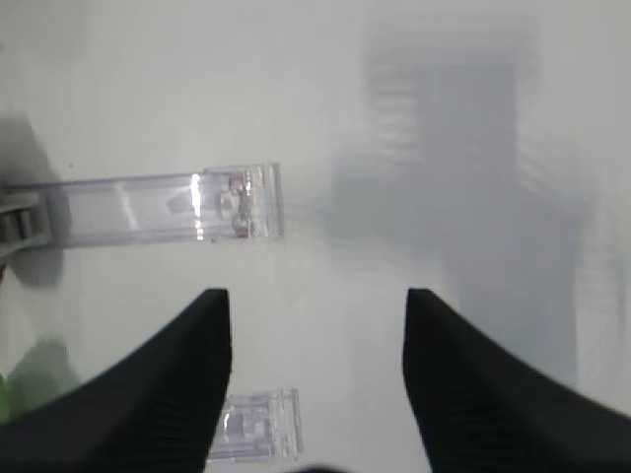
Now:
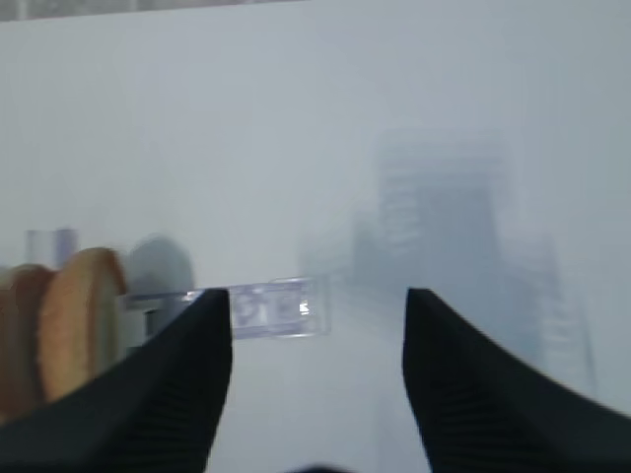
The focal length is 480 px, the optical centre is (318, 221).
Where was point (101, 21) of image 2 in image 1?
out of view
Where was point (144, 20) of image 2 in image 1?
out of view
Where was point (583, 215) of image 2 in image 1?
out of view
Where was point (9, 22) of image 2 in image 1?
out of view
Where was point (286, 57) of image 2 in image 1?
out of view
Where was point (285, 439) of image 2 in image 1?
[196, 78]
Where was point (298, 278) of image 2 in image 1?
out of view
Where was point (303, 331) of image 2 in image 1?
out of view
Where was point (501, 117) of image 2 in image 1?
out of view
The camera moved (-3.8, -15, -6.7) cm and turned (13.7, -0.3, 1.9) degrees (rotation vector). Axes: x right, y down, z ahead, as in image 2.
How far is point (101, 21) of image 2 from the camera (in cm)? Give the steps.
In image 1: out of view, so can't triangulate
Depth by eye ≈ 32.1 cm
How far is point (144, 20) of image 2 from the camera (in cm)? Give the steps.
In image 1: out of view, so can't triangulate
Depth by eye ≈ 32.3 cm
